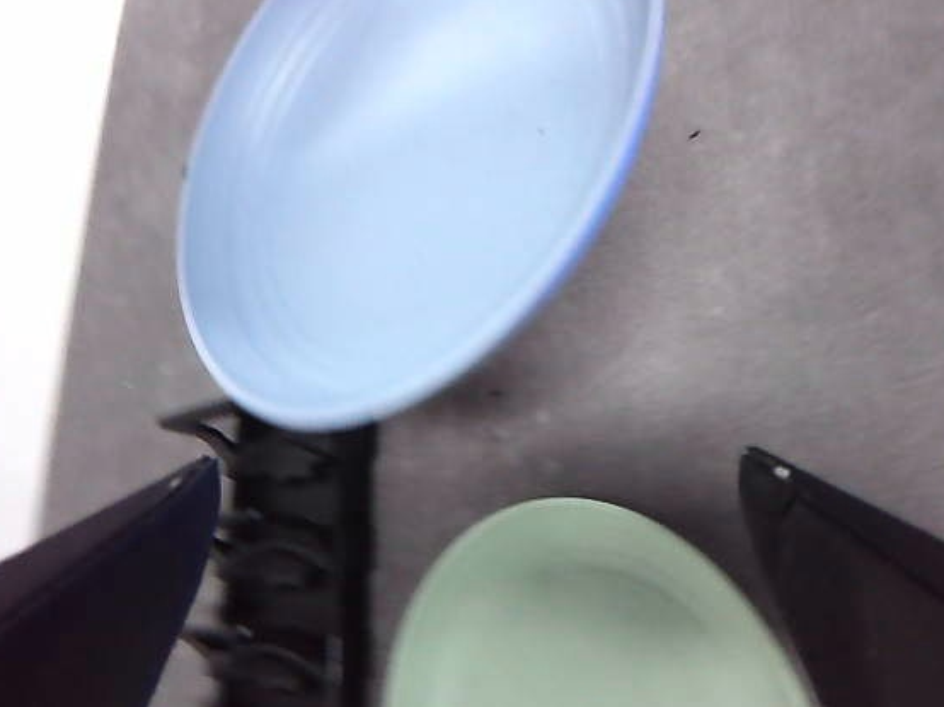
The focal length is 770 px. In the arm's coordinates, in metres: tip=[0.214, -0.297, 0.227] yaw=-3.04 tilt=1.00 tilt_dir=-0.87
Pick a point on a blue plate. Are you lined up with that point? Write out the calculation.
Blue plate: at (418, 167)
Where the gripper would land if it went straight down: (876, 572)
Offset right in the image ~ -0.088 m
Offset up in the image ~ 0.141 m
Image right, in the arm's axes = (cos(yaw), sin(yaw)) = (cos(-3.04), sin(-3.04)) = (-0.995, -0.101)
Image up, in the arm's axes = (-sin(yaw), cos(yaw)) = (0.101, -0.995)
Move = offset right * image right + offset up * image up = -0.088 * (-0.995, -0.101) + 0.141 * (0.101, -0.995) = (0.102, -0.131) m
Goal = tip + move = (0.214, -0.297) + (0.102, -0.131) = (0.316, -0.428) m
Length of the move = sqrt(0.102**2 + (-0.131)**2) = 0.166 m
Lined up (within 0.02 m)? 0.166 >= 0.02, so no
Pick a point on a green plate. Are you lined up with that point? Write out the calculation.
Green plate: at (597, 619)
Where the gripper would land if it went straight down: (876, 572)
Offset right in the image ~ -0.113 m
Offset up in the image ~ -0.012 m
Image right, in the arm's axes = (cos(yaw), sin(yaw)) = (cos(-3.04), sin(-3.04)) = (-0.995, -0.101)
Image up, in the arm's axes = (-sin(yaw), cos(yaw)) = (0.101, -0.995)
Move = offset right * image right + offset up * image up = -0.113 * (-0.995, -0.101) + (-0.012) * (0.101, -0.995) = (0.111, 0.023) m
Goal = tip + move = (0.214, -0.297) + (0.111, 0.023) = (0.325, -0.274) m
Length of the move = sqrt(0.111**2 + 0.023**2) = 0.113 m
Lined up (within 0.02 m)? 0.113 >= 0.02, so no
